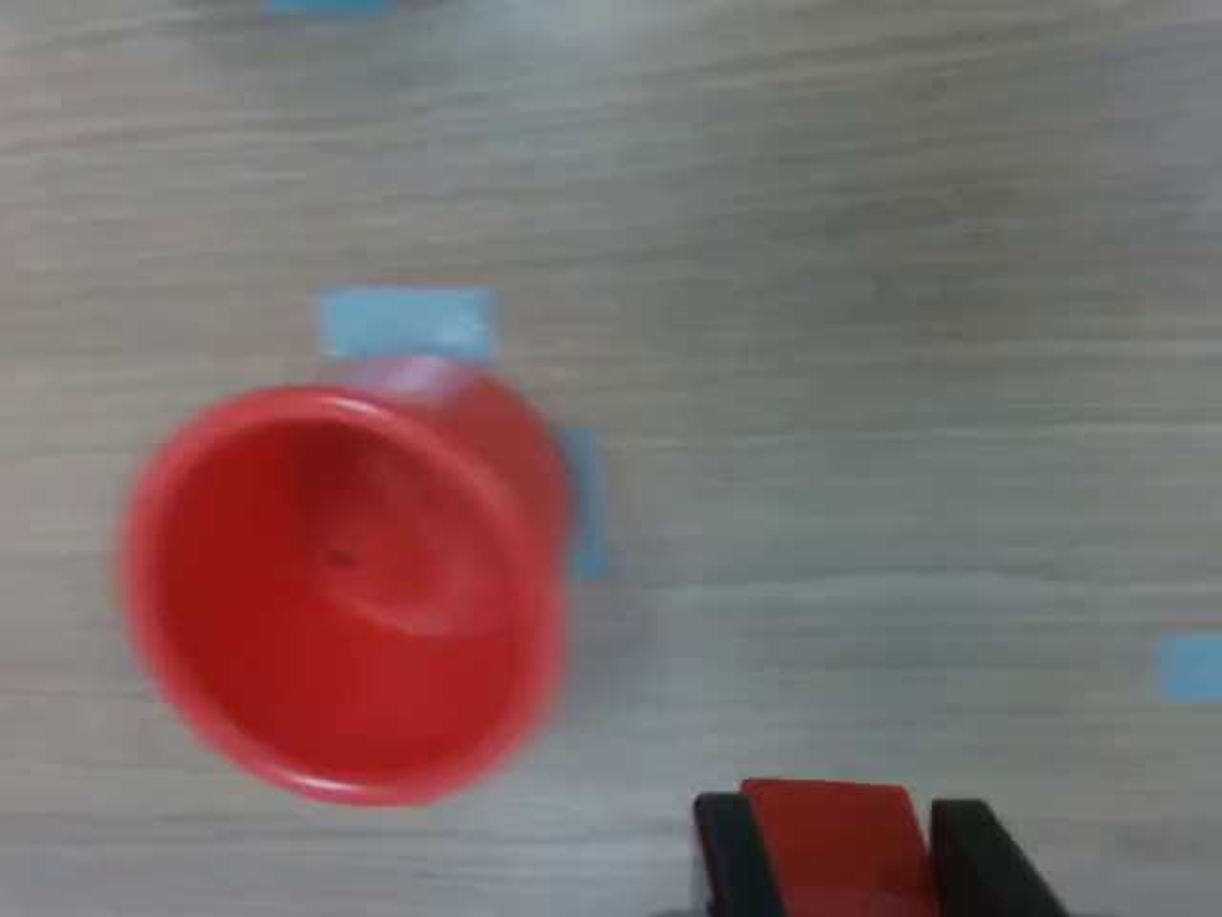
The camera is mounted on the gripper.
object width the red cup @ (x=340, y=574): 96 millimetres.
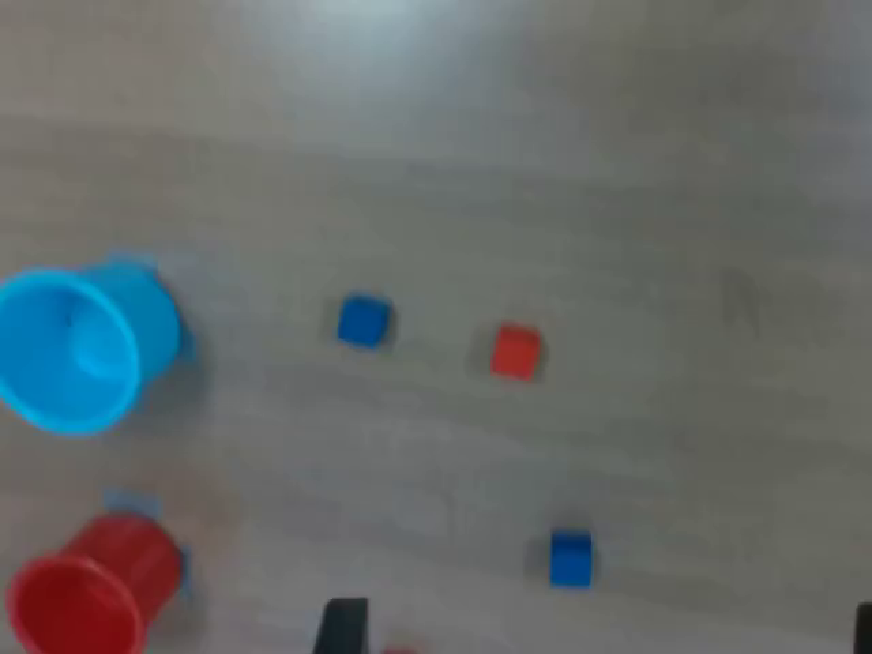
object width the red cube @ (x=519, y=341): 27 millimetres.
